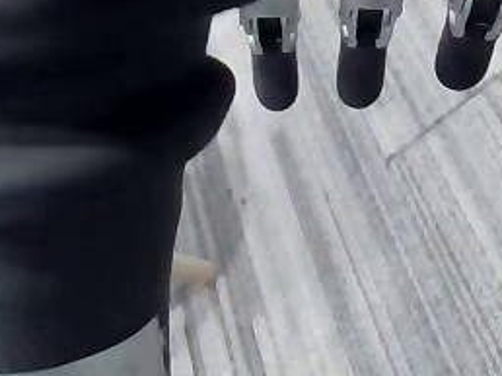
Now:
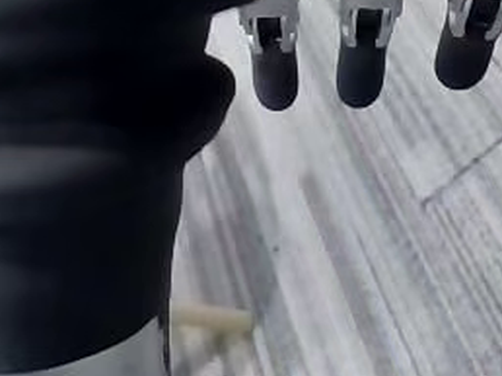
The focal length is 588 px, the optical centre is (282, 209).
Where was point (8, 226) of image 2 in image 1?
on the gripper
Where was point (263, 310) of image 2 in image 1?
[228, 261]
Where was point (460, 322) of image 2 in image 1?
[414, 269]
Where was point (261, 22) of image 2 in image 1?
on the gripper
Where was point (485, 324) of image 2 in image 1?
[437, 270]
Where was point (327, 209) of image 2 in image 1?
[295, 165]
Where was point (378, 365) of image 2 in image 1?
[336, 309]
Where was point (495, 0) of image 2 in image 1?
on the gripper
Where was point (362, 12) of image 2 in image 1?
on the gripper
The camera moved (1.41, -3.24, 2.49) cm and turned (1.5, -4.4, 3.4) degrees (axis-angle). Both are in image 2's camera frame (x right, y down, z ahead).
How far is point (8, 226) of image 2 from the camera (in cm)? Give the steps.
In image 1: it moves with the camera, so can't triangulate
Depth ≈ 4.3 cm
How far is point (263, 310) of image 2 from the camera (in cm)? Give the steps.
In image 1: (228, 261)
Lens distortion: small
Corrected for the turn = (228, 261) rotated by (-1.5, 4.4, -3.4) degrees = (277, 278)
Disparity in y = 278 - 310 = -32 px
Pixels from centre = 278 - 209 = 69 px
Depth = (focal length * move down - pixels from centre * move ahead) / disparity = (588 * (-3.24) - 69 * 2.49) / (-32) = (-1905.12 - 171.81) / (-32) = -2076.93 / (-32) = 64.9 cm
